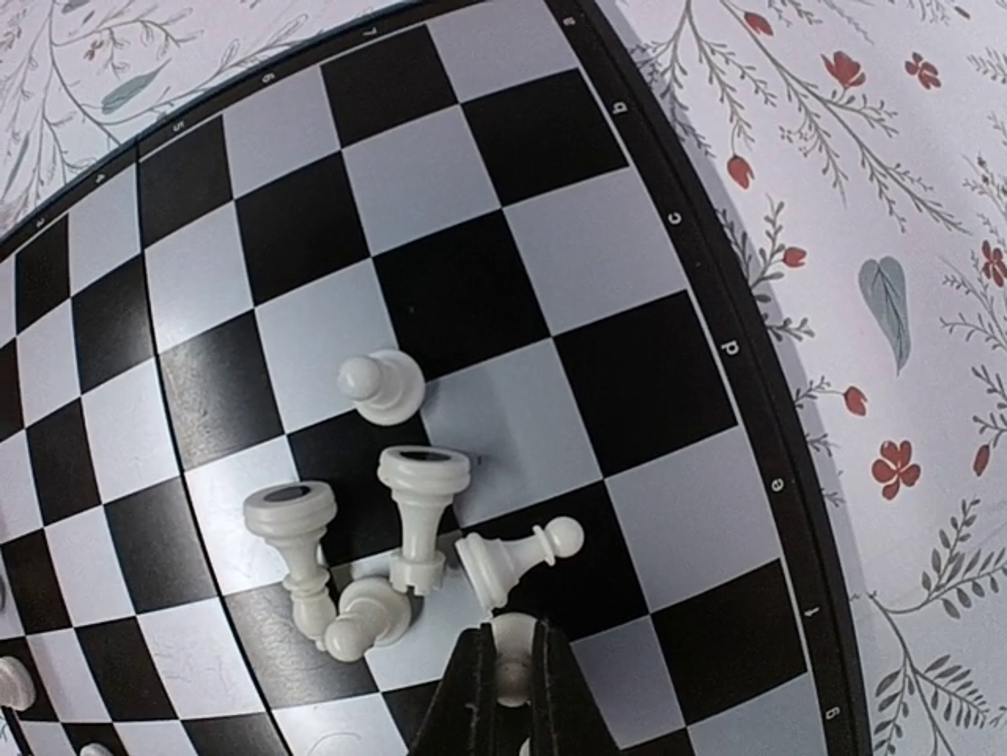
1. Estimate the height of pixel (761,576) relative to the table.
1.7 centimetres
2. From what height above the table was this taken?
12.8 centimetres
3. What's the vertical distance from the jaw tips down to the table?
2.9 centimetres
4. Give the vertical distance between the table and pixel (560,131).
1.6 centimetres
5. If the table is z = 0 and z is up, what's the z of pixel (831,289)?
0.0 centimetres
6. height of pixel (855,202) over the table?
0.0 centimetres
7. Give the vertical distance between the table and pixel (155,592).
1.7 centimetres
